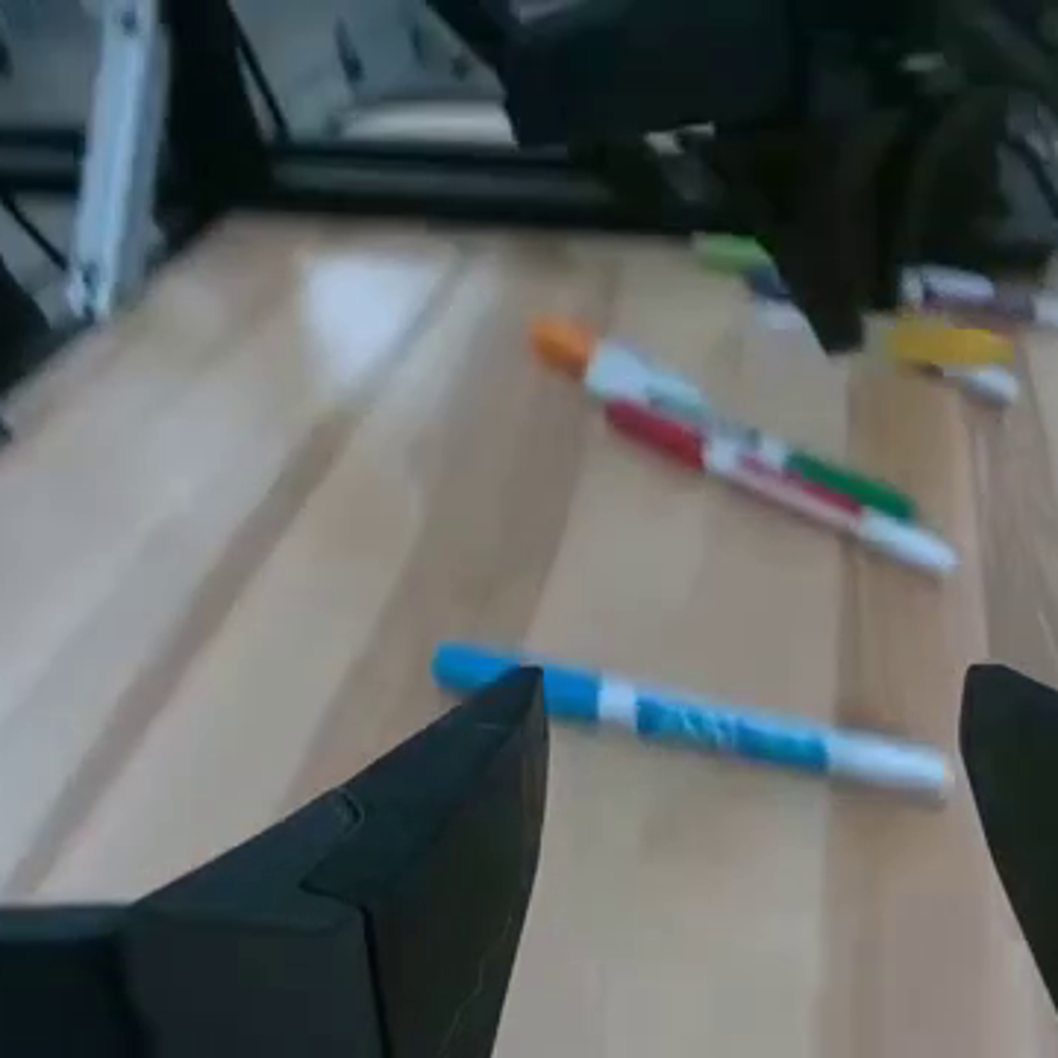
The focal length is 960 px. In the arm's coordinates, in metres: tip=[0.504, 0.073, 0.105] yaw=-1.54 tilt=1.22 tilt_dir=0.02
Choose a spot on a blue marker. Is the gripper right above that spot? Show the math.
Blue marker: pixel (586, 695)
Spot straight below the gripper: below the image
Error right in the image ≈ -0.026 m
Error up in the image ≈ 0.089 m
Image right, in the arm's axes = (cos(yaw), sin(yaw)) = (cos(-1.54), sin(-1.54)) = (0.031, -1.000)
Image up, in the arm's axes = (-sin(yaw), cos(yaw)) = (1.000, 0.031)
Move = error right × image right + error up × image up = -0.026 × (0.031, -1.000) + 0.089 × (1.000, 0.031) = (0.088, 0.029) m
Goal = tip + move = (0.504, 0.073) + (0.088, 0.029) = (0.592, 0.102) m
Distance to move = √(0.088² + 0.029²) = 0.093 m
Lined up (within 0.02 m)? 0.093 ≥ 0.02, so no
